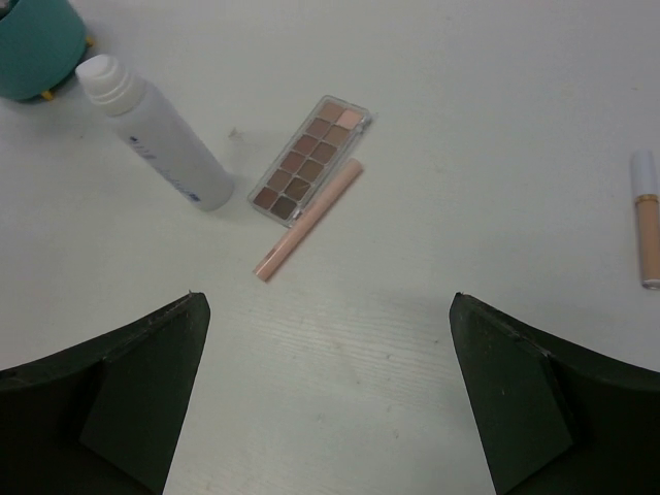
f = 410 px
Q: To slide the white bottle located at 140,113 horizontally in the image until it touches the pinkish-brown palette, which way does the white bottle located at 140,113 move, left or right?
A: right
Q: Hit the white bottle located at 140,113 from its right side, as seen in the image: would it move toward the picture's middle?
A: no
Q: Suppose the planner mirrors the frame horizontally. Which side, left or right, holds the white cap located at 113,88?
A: right
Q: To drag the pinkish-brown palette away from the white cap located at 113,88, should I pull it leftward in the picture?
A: no
